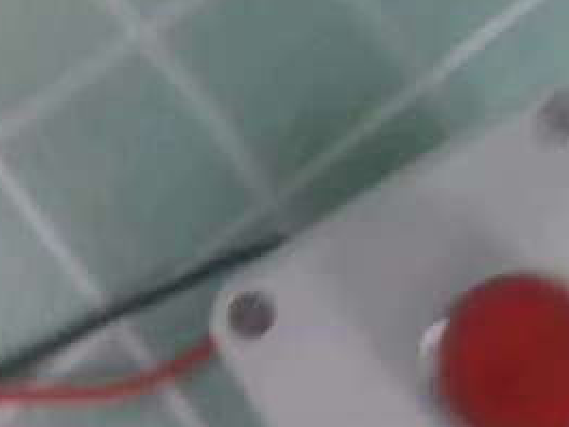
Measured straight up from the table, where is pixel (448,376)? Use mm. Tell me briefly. It's 76 millimetres up.
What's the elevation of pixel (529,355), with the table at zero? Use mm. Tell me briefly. Its height is 77 millimetres.
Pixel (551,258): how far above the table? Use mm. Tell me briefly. Its height is 64 millimetres.
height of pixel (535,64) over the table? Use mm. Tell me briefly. It's 0 millimetres up.
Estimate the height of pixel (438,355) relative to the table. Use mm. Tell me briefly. Its height is 74 millimetres.
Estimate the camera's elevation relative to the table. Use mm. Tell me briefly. It's 270 millimetres up.
